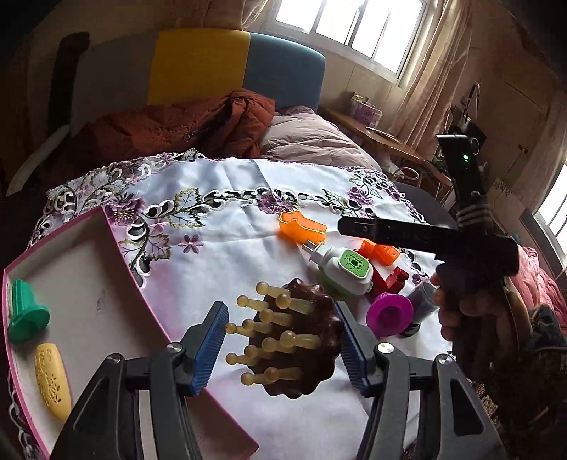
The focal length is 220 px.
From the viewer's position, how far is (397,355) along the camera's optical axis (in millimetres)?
66

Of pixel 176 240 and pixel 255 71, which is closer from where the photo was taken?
pixel 176 240

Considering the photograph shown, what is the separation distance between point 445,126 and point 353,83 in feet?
2.832

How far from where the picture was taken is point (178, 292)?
200 millimetres

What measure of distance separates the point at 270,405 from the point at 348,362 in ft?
0.378

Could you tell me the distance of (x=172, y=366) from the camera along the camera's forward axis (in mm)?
61

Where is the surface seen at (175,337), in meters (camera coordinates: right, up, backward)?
(-0.094, -0.081, -0.170)

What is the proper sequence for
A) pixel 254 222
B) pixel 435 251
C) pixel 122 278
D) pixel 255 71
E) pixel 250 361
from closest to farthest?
pixel 250 361 → pixel 435 251 → pixel 122 278 → pixel 254 222 → pixel 255 71

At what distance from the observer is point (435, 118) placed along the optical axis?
1.125 metres

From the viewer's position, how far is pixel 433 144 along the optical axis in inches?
49.56

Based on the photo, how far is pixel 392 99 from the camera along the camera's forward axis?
119.4cm

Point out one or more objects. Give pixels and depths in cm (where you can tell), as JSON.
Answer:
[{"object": "massage brush", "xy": [296, 340], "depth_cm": 8.2}, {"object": "pink tray", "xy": [114, 249]}, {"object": "green cap", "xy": [25, 313]}]

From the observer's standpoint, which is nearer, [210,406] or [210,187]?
[210,406]

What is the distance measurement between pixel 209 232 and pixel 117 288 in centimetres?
13.0

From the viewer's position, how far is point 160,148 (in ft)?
1.483

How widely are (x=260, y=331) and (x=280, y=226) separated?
0.697ft

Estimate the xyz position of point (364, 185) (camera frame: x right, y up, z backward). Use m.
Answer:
(0.210, 0.153, -0.492)

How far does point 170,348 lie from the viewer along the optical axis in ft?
0.232
